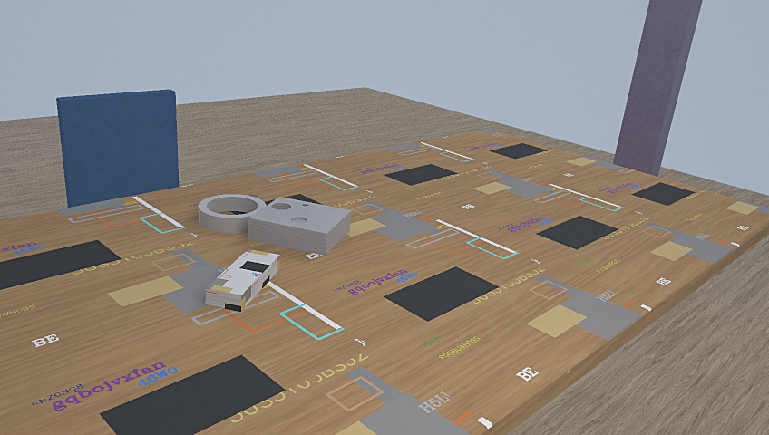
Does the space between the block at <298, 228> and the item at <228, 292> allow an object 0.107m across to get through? no
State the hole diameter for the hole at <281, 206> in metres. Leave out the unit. 0.029
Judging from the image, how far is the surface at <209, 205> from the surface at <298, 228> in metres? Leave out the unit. 0.178
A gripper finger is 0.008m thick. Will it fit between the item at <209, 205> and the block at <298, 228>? no
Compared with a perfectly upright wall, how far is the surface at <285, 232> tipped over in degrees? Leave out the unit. 0
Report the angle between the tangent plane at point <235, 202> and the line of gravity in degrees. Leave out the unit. 0
